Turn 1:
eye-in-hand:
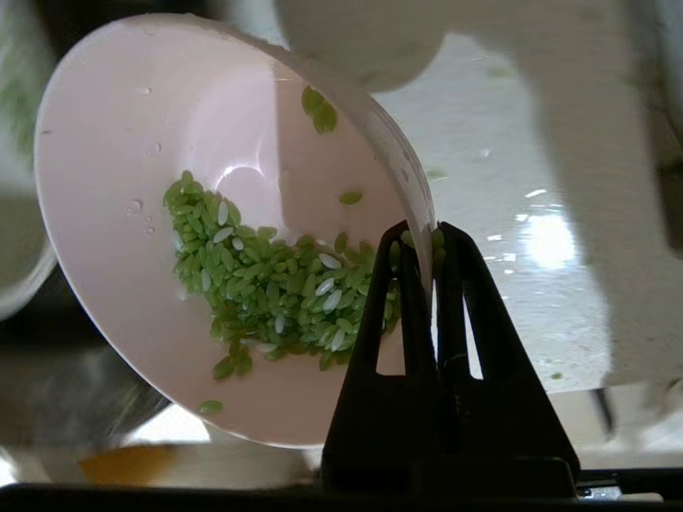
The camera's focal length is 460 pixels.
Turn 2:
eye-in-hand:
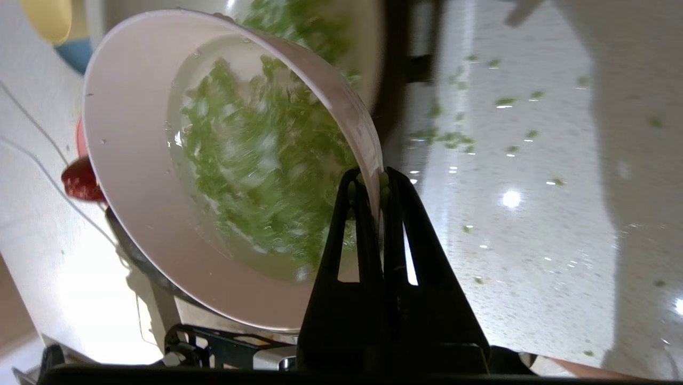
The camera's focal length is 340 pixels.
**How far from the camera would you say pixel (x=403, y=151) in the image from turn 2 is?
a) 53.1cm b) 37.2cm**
b)

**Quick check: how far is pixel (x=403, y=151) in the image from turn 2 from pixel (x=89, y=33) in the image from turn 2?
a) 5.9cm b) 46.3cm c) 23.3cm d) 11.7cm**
b)

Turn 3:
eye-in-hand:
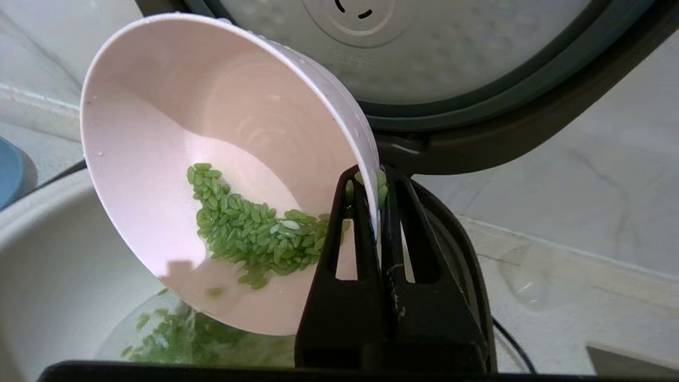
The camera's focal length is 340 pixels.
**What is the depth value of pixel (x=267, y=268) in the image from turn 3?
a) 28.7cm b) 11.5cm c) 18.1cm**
c)

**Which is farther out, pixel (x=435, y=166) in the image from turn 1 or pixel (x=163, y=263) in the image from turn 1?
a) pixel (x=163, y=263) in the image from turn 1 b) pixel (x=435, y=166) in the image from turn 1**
b)

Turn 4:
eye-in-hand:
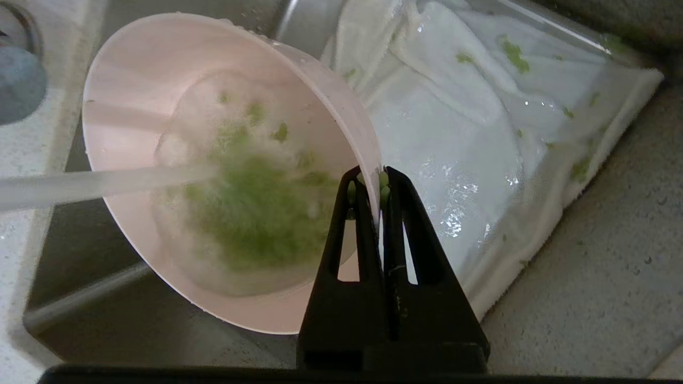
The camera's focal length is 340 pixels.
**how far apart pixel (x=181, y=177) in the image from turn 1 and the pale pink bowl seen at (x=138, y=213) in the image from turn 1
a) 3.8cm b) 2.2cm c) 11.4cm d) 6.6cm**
b)

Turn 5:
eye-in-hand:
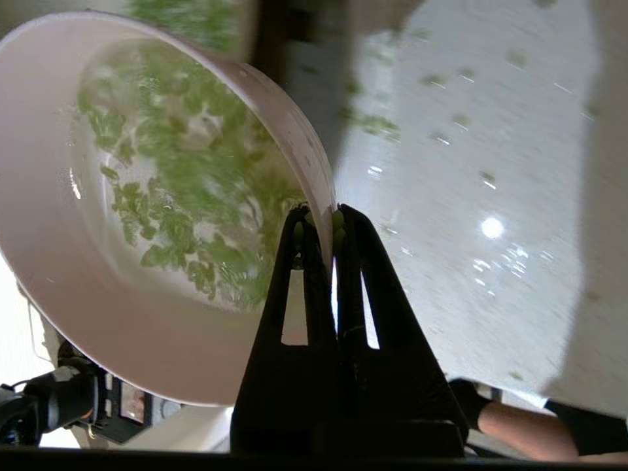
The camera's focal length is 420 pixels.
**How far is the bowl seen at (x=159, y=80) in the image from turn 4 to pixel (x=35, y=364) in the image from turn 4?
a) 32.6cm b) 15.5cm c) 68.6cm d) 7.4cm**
a)

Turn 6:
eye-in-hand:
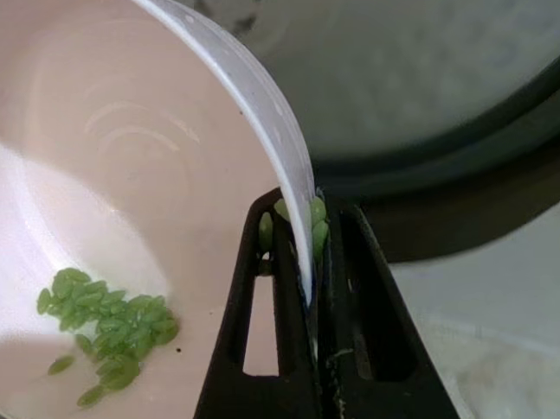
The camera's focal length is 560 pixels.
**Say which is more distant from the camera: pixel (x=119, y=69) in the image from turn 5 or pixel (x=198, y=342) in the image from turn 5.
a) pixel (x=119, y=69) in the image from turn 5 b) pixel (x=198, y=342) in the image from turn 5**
b)

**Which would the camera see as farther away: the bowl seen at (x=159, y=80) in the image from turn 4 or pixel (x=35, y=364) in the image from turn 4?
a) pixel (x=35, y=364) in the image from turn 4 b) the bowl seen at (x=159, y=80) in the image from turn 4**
a)

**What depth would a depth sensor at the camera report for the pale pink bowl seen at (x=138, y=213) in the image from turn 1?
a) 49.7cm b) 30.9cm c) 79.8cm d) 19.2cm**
d)

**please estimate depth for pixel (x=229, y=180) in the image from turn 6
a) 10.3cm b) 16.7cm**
b)

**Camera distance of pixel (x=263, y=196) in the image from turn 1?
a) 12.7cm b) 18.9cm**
b)

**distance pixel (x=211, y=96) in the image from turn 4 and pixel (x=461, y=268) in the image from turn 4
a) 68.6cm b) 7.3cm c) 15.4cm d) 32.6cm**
d)

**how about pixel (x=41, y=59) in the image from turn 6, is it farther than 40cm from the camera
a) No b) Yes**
a)

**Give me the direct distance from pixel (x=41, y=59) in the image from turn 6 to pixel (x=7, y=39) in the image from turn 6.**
1.1cm

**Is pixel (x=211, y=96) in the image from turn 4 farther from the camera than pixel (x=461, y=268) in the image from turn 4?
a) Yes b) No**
b)

